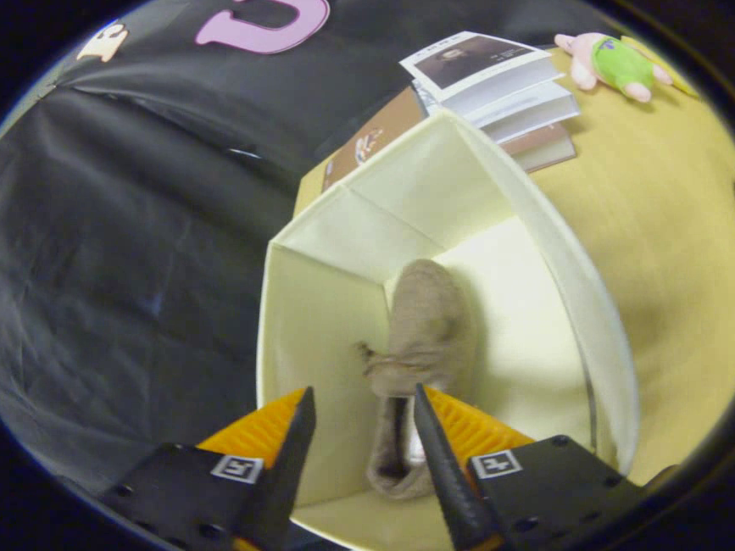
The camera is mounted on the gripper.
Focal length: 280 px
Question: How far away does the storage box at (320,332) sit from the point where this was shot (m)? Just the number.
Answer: 0.249

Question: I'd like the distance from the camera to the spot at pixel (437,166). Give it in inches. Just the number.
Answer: 7.3

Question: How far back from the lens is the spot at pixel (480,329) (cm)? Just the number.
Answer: 23.7

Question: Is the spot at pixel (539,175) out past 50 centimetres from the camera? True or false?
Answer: False

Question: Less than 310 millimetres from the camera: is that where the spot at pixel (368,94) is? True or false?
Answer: False

